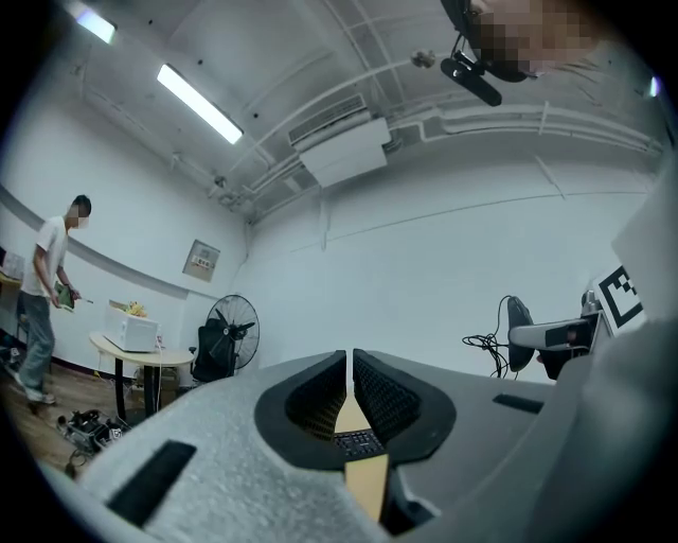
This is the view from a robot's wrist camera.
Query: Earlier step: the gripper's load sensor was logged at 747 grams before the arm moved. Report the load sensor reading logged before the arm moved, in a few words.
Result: 747 grams
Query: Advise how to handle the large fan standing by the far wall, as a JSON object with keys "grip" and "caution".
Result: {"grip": "hold it by its stand rather than the wire cage", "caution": "make sure the blades are stopped and keep fingers out of the cage"}
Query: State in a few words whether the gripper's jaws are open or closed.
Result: Nearly closed, with a narrow gap
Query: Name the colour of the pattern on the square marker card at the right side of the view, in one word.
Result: Black
Query: Estimate the distance from the camera to the floor fan at (x=231, y=325). Measure in meters. Leave out the unit.
Result: 1.39
